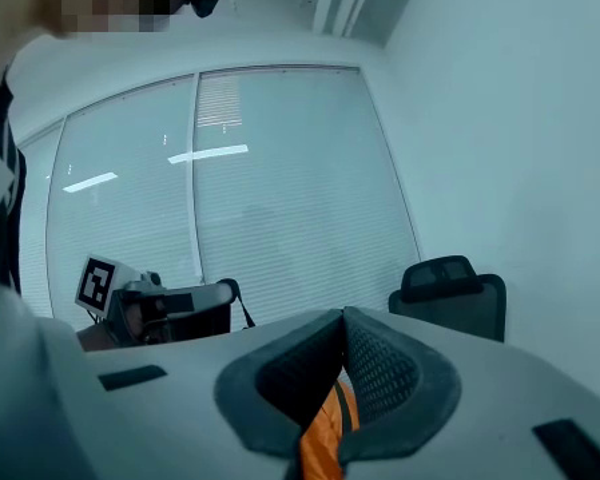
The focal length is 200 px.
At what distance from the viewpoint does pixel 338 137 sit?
3.350ft

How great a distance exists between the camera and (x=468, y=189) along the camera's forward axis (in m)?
0.791

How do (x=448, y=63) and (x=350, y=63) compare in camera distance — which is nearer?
(x=448, y=63)

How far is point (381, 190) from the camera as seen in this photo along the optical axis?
3.304 feet

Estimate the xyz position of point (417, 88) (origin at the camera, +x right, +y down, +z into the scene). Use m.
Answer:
(0.724, -0.974, 0.930)

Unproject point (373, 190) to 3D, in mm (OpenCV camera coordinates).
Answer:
(387, -261, 1003)

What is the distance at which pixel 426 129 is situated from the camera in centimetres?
96.8

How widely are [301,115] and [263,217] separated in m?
0.614

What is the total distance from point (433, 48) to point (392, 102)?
438mm

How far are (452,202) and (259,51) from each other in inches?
63.08

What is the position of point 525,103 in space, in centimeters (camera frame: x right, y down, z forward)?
(85.1, -50.9, 35.7)

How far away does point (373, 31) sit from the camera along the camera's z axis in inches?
43.88

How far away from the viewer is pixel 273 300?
0.923 m

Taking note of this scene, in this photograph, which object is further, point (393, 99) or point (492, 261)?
point (393, 99)

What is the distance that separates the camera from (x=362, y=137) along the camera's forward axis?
3.384ft

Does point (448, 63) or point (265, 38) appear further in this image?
point (265, 38)

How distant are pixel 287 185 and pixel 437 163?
894mm

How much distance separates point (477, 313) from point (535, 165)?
25.72 inches

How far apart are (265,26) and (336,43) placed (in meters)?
0.579

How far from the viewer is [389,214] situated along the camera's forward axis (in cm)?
99.6

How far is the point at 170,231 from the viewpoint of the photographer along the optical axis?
0.917 m
